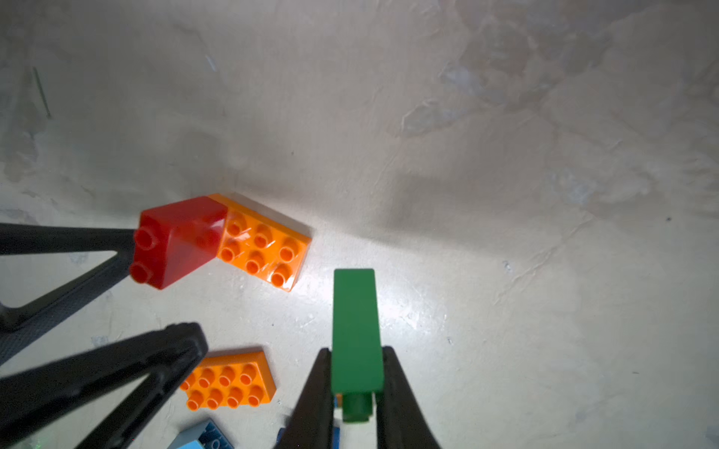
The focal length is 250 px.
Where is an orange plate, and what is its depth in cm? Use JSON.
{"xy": [260, 245], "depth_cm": 14.2}
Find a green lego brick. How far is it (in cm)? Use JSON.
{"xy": [358, 368], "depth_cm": 7.9}
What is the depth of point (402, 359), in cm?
16.2
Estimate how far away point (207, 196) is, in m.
0.147
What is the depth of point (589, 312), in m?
0.138
